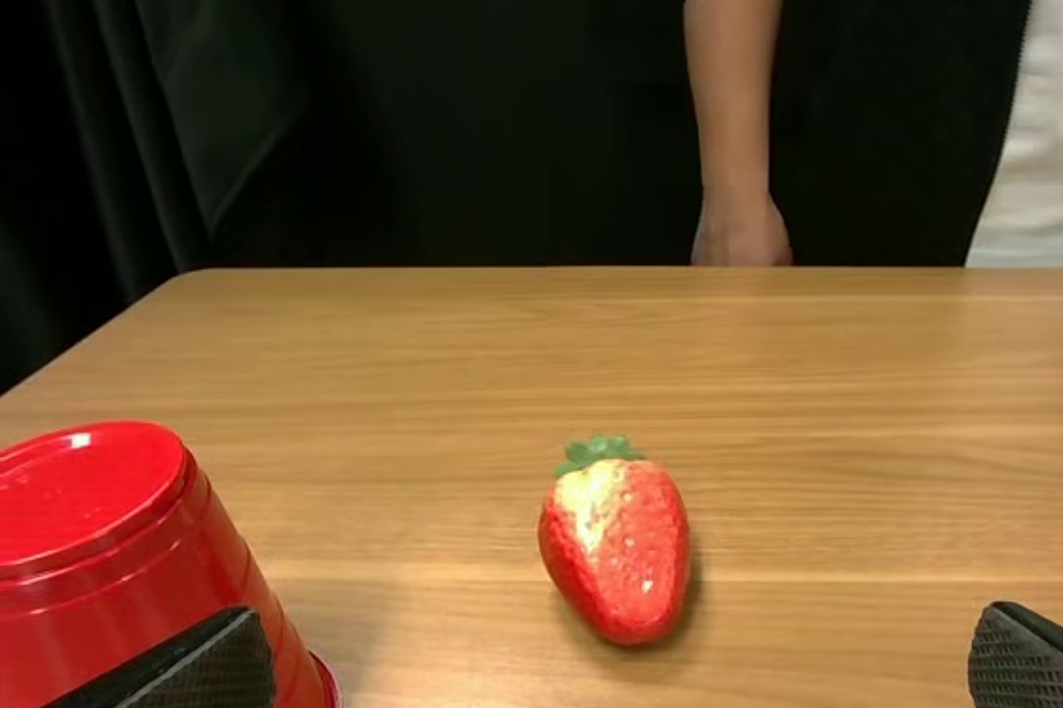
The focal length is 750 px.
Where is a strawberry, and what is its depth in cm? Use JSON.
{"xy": [614, 521], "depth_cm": 28.0}
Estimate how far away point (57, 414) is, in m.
0.431
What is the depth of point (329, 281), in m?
0.597
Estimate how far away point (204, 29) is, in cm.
59.1
